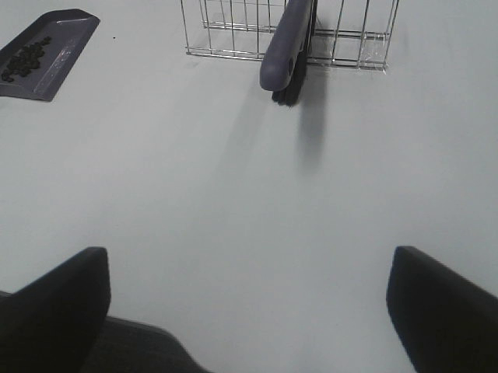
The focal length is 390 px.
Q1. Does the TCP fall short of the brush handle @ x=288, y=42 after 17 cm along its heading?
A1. Yep

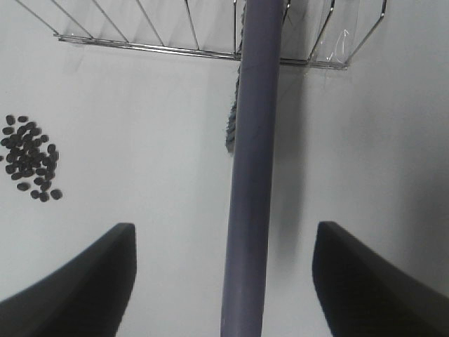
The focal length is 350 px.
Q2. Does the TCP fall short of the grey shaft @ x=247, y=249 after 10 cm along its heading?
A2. Nope

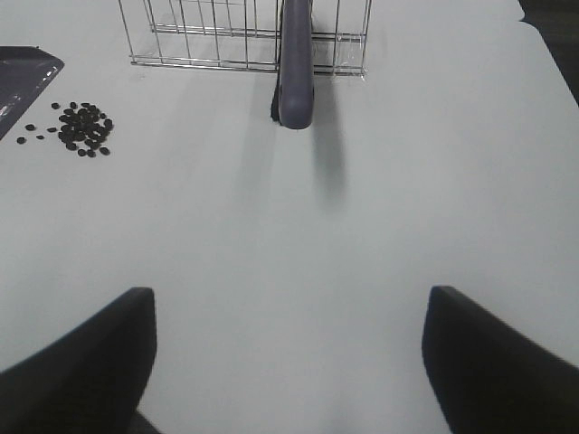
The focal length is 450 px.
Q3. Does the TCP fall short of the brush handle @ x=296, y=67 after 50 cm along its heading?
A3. Nope

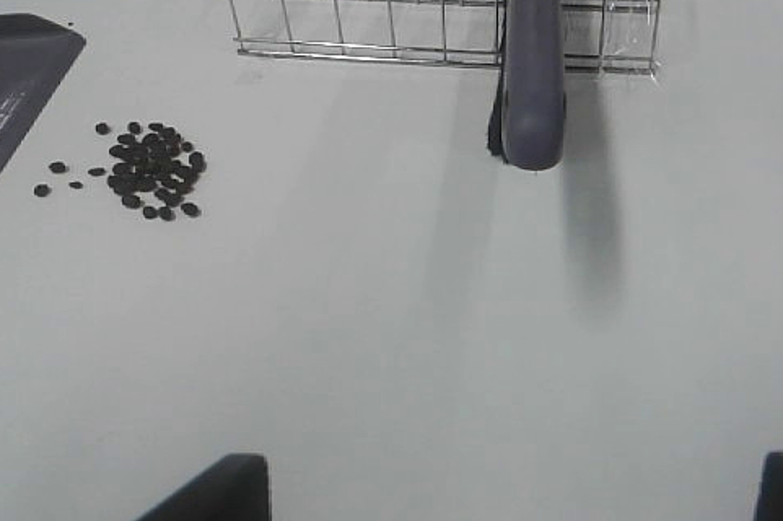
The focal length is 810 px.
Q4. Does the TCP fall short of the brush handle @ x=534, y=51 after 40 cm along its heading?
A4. Nope

